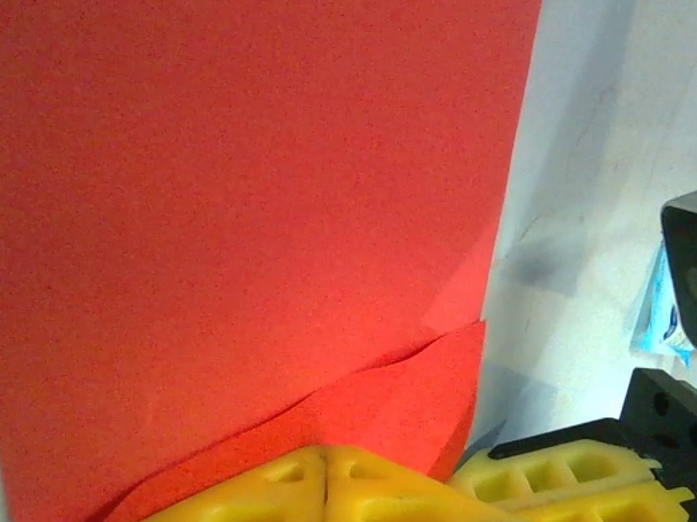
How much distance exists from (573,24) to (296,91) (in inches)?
4.06

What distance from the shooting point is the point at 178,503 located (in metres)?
0.069

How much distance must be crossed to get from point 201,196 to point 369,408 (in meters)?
0.054

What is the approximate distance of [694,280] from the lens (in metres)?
0.129

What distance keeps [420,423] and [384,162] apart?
59 mm

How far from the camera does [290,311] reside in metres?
0.080

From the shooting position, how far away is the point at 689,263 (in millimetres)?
128

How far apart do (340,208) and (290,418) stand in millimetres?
35

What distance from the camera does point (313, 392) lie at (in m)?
0.089

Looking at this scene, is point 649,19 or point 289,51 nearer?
point 289,51

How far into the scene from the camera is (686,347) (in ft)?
1.347

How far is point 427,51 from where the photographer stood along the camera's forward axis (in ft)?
0.304

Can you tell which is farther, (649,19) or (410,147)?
(649,19)

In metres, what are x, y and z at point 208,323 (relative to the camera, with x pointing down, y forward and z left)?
(0.008, 0.069, 0.019)

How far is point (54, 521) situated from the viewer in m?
0.057

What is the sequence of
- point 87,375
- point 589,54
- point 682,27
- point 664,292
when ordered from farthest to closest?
point 664,292
point 682,27
point 589,54
point 87,375

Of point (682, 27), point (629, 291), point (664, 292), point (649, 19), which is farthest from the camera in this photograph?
point (664, 292)

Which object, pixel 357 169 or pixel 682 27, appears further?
pixel 682 27

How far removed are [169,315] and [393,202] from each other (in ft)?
0.154

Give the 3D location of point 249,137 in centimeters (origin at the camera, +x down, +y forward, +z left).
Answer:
(-1.6, 6.7, 1.3)

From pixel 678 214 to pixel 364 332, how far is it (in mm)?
83

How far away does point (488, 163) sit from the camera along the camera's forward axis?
12.0 centimetres

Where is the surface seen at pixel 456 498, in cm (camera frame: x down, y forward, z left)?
(3.2, 7.1, -1.5)
